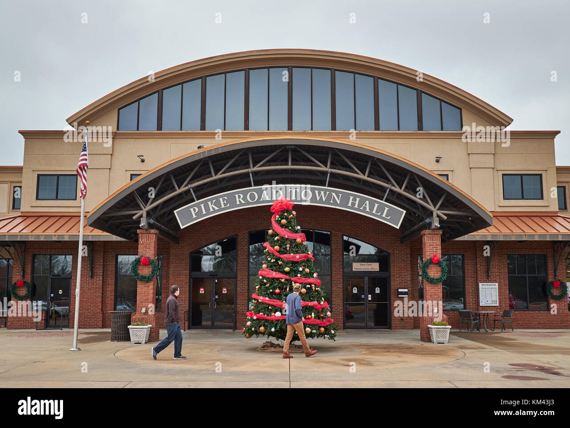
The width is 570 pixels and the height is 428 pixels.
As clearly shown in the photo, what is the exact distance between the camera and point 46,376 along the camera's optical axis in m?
10.1

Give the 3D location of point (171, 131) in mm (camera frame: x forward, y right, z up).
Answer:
(23011, -5121, 3685)

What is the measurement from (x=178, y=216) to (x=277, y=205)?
11.9 ft

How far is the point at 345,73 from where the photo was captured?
23.7 m

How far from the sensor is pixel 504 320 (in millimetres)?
21667

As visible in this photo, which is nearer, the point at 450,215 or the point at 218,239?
the point at 450,215

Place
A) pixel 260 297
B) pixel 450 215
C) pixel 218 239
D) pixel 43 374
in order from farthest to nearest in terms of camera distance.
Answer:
pixel 218 239, pixel 450 215, pixel 260 297, pixel 43 374

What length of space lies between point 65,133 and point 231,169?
31.7 ft

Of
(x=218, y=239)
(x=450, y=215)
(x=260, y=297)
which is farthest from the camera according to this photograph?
(x=218, y=239)

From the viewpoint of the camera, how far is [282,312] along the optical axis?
45.8 feet

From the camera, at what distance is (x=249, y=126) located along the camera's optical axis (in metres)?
23.0

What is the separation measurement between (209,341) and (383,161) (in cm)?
844

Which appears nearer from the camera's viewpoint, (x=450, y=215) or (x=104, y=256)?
(x=450, y=215)

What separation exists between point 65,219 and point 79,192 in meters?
1.32

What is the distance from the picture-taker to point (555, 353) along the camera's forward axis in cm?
1378

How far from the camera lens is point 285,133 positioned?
73.3 ft

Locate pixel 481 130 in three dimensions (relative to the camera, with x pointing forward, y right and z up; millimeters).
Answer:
(23449, 8995, 3801)

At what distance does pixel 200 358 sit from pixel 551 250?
17040mm

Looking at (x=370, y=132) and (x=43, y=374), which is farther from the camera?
(x=370, y=132)

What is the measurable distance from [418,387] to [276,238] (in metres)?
6.72

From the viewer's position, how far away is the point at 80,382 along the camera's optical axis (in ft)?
30.6

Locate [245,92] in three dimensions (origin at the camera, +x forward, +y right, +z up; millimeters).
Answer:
(23395, -1818, 5525)
